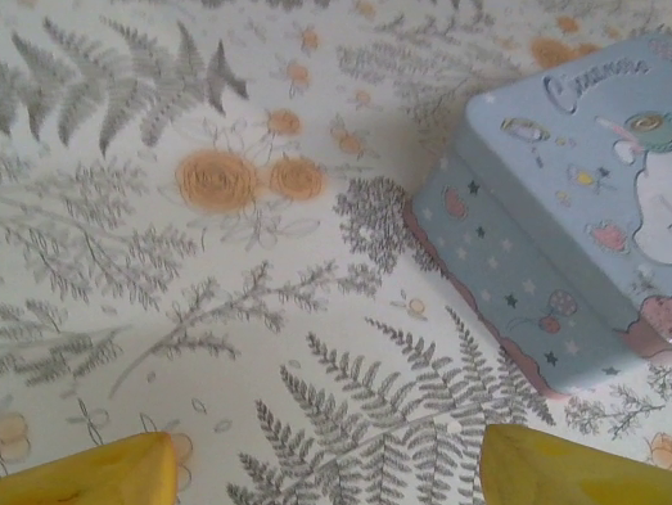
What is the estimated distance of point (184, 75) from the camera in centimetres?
28.2

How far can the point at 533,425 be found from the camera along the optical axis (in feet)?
0.742

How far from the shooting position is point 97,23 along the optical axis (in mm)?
286

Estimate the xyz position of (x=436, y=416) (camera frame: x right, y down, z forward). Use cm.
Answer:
(4.3, 7.2, 21.6)

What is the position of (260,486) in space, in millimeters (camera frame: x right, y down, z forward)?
(-28, 88, 183)

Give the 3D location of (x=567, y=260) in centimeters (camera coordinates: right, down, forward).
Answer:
(8.8, 0.3, 19.3)

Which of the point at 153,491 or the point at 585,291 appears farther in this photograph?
the point at 585,291

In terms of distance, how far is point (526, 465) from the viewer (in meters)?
0.074

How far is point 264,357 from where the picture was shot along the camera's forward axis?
0.209 metres

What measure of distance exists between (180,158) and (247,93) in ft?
0.206

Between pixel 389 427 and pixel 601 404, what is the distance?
0.111 meters

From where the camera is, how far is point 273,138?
275mm

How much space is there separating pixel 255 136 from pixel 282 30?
0.097 meters

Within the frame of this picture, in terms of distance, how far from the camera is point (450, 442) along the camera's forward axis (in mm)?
211

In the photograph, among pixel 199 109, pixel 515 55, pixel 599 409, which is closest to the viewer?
pixel 599 409

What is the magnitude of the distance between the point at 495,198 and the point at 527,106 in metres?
0.045

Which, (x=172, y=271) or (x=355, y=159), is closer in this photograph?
(x=172, y=271)

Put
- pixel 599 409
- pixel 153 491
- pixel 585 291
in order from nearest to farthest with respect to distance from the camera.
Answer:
pixel 153 491, pixel 585 291, pixel 599 409

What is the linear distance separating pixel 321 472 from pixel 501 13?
37.6 cm

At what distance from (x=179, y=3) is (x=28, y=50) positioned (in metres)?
0.096

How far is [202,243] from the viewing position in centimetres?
23.0

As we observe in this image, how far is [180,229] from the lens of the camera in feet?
0.757

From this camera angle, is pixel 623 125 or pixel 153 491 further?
pixel 623 125
